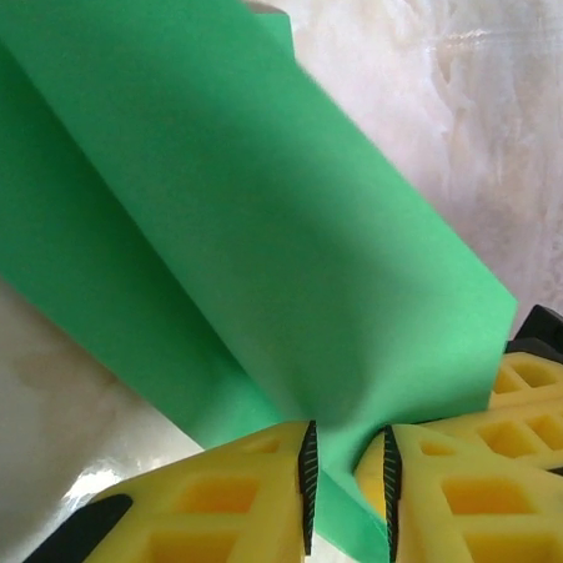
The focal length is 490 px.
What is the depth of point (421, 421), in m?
0.111
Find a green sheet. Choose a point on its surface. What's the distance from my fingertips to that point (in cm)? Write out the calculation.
Where the fingertips would meet: at (351, 446), depth: about 9.4 cm
Green sheet: at (235, 219), depth: about 7.7 cm
Forward = object depth - fingertip depth = 7.7 - 9.4 = -1.7 cm
Right of the fingertips: about -1.8 cm
Down from the fingertips: about -4.2 cm
Distance = sqrt(forward^2 + right^2 + down^2) = sqrt((-1.7)^2 + (-1.8)^2 + (-4.2)^2) = 4.9 cm
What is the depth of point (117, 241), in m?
0.082
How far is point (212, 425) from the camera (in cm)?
10.6
